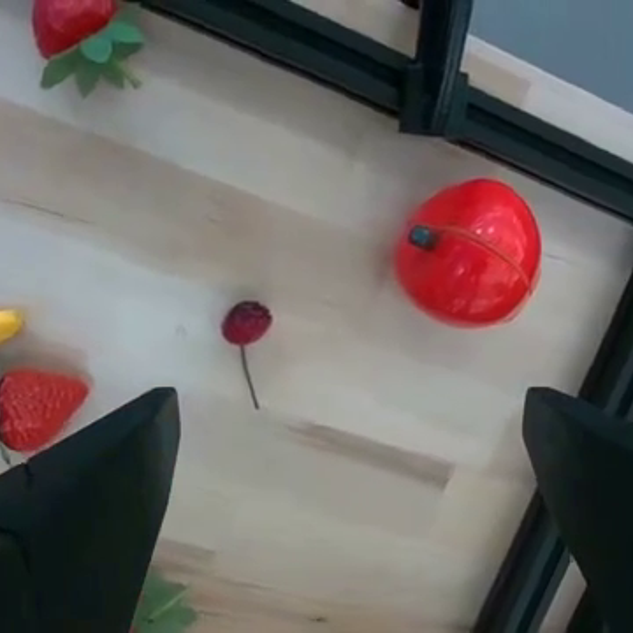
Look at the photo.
**Need to align with the red round fruit at <470, 248>: what's my horizontal and vertical correction (inches)? Format: JSON Positive means right and down.**
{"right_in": 2, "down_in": 0}

**If we only count the gripper's forward direction, how far is the red round fruit at <470, 248> from the fingertips (inches)? Format: JSON**
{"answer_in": 4}

